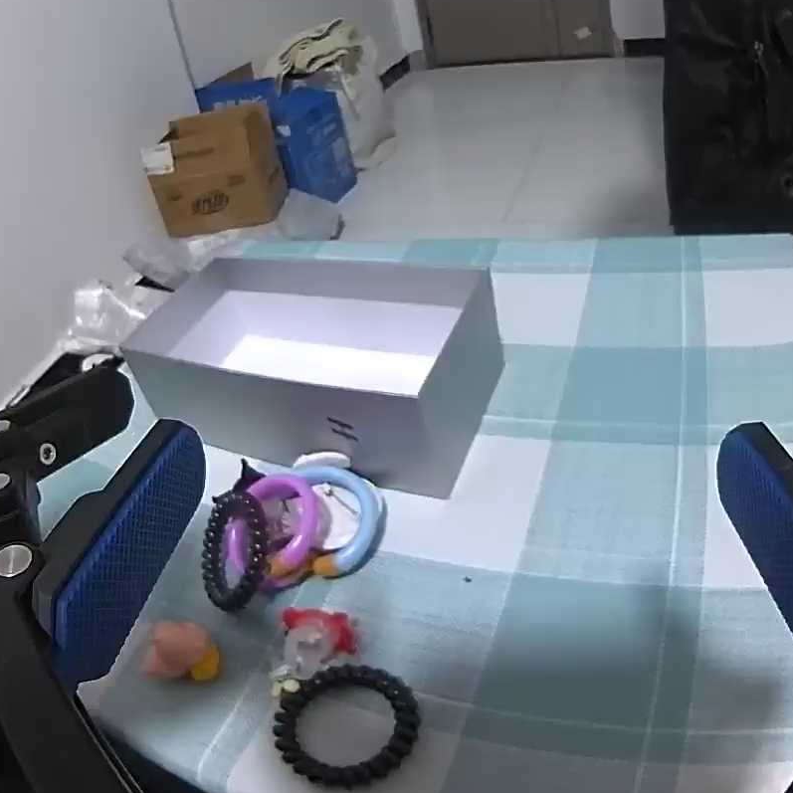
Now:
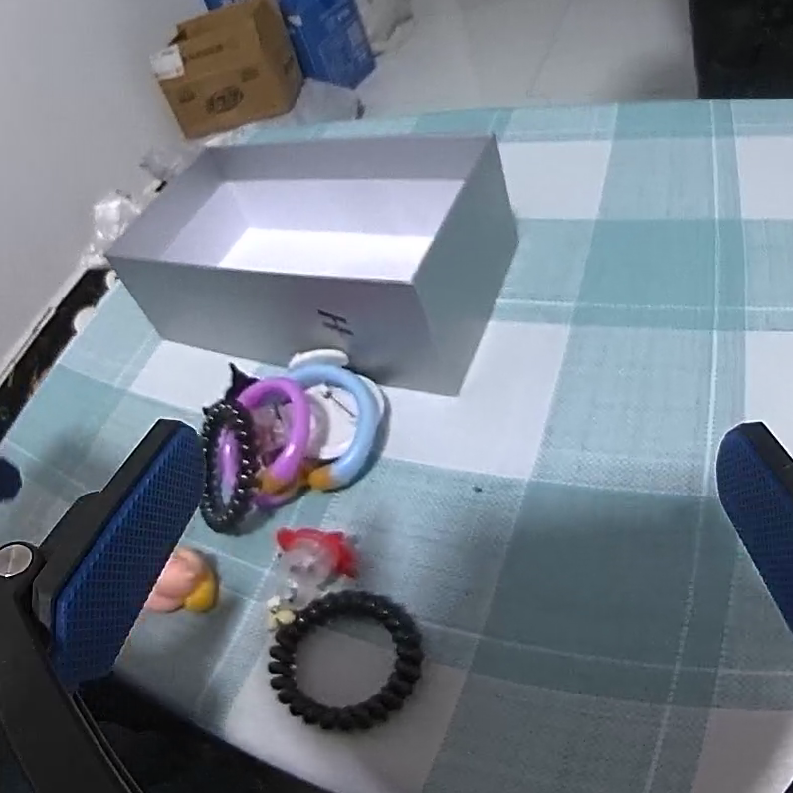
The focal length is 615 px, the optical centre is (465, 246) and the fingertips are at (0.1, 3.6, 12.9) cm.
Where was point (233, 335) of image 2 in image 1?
[236, 432]
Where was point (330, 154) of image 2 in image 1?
[331, 274]
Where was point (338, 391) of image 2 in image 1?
[340, 490]
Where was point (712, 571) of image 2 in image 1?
[678, 650]
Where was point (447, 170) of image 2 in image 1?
[445, 298]
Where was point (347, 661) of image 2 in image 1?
[348, 726]
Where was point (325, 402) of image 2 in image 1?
[327, 499]
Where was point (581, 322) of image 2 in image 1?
[560, 438]
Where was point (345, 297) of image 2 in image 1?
[351, 405]
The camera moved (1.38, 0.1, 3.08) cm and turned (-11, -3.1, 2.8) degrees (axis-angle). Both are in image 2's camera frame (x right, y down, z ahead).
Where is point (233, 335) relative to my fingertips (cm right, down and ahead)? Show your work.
Match in image 1: (236, 432)
Lens distortion: large, but it has little effect on this depth
Corrected for the turn = (236, 432) rotated by (11, 3.1, -2.8) degrees = (287, 316)
Disparity in x = 287 - 233 = 54 px
Pixels from centre = 287 - 465 = -178 px
Depth = (focal length · move right - pixels from centre · move ahead) / disparity = (615 · 1.38 - (-178) · 3.08) / 54 = (848.7 - (-548.24)) / 54 = 1396.94 / 54 = 25.9 cm
Right of the camera ≈ -10.4 cm
Down from the camera ≈ 4.0 cm
Offset = (right, down, depth) - fingertips = (-10.4, 4.0, 25.9) - (0.1, 3.6, 12.9) = (-10.5, 0.4, 13.0) cm
Between the fingers? no
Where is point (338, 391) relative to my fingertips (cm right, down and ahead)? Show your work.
Match in image 1: (340, 490)
Lens distortion: too large to triangulate
Depth ≈ 23.9 cm
Right of the camera ≈ -5.1 cm
Down from the camera ≈ 5.8 cm
Offset = (right, down, depth) - fingertips = (-5.1, 5.8, 23.9) - (0.1, 3.6, 12.9) = (-5.2, 2.2, 11.0) cm
Between the fingers? no
